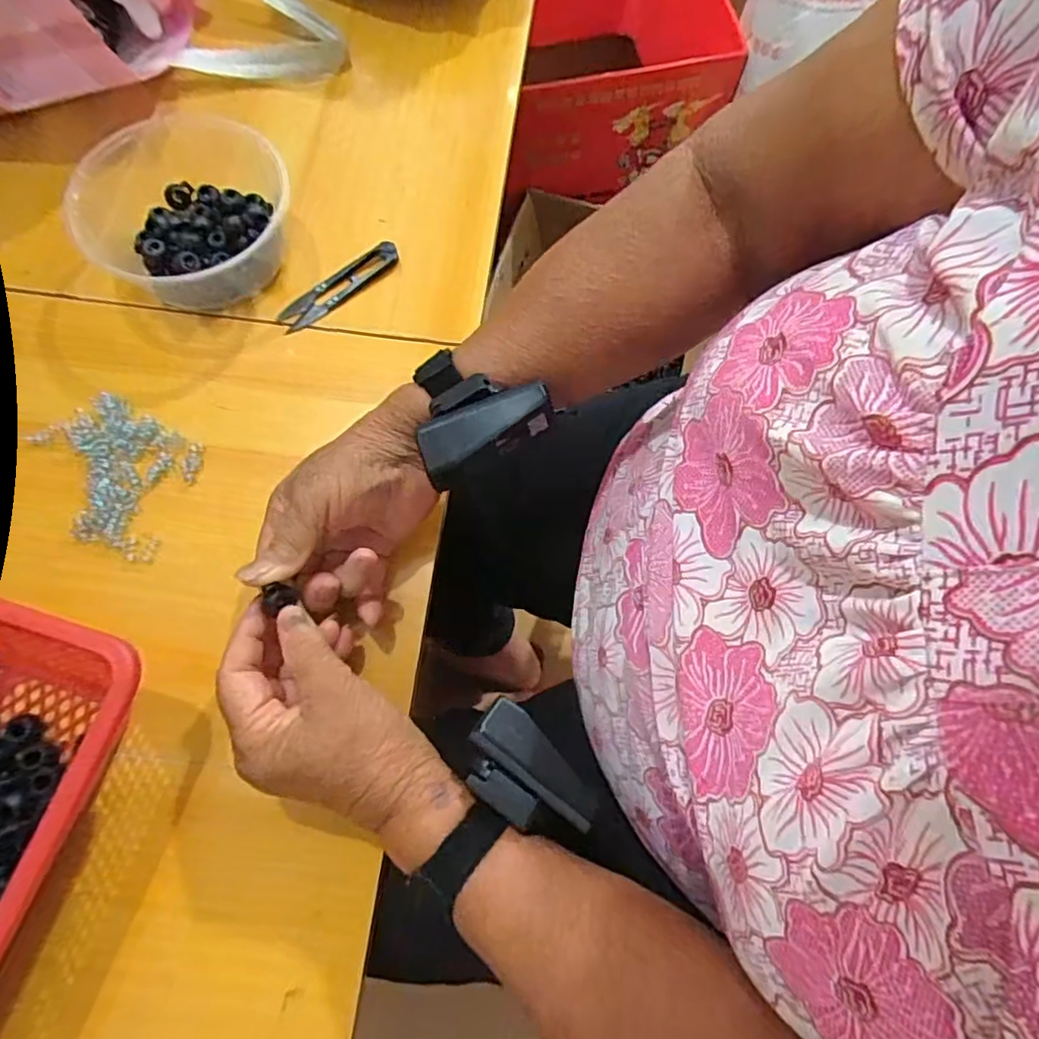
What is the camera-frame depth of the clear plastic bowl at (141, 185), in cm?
42.4
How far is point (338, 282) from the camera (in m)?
0.44
